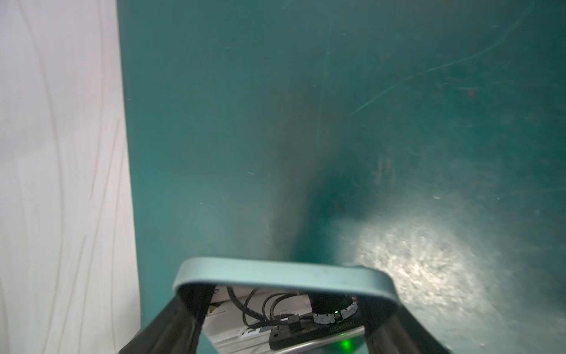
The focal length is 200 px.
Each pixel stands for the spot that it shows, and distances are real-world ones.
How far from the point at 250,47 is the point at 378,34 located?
9.7 centimetres

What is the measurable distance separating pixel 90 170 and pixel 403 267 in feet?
1.096

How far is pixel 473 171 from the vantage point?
12.0 cm

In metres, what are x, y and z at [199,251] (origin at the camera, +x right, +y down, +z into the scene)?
(-0.084, 0.080, 0.209)

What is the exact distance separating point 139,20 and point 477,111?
30.3 cm

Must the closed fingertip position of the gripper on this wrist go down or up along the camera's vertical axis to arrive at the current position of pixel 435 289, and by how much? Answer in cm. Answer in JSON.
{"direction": "down", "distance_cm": 2.5}

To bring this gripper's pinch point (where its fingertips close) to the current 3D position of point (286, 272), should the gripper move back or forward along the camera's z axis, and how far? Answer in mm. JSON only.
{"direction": "back", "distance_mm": 37}

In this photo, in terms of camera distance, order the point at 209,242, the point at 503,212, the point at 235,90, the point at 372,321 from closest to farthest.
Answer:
the point at 372,321, the point at 503,212, the point at 235,90, the point at 209,242

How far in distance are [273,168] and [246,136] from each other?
0.036 metres

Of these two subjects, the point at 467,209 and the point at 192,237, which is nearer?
the point at 467,209

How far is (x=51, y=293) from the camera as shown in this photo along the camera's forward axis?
0.693ft

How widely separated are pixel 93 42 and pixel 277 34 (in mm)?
233

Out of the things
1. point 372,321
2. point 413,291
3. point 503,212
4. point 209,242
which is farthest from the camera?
point 209,242

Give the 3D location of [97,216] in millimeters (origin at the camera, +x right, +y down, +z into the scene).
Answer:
(-226, 54, 245)

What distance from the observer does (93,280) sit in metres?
0.245

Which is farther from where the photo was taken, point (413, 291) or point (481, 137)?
point (413, 291)

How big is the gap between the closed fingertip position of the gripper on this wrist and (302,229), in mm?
73

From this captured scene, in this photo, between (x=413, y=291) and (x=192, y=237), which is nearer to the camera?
(x=413, y=291)

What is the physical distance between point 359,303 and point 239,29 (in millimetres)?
196

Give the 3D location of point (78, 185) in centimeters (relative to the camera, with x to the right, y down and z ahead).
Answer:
(-23.1, 1.7, 22.7)

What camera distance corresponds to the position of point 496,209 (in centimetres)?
11.8

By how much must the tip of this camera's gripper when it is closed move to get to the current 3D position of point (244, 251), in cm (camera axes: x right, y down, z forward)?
(-3.2, 2.1, 9.4)

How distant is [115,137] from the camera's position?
24.0 cm

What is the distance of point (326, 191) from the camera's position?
6.06 inches

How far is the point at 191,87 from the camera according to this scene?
192 mm

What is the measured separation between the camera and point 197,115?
0.631 ft

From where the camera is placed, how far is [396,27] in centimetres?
12.6
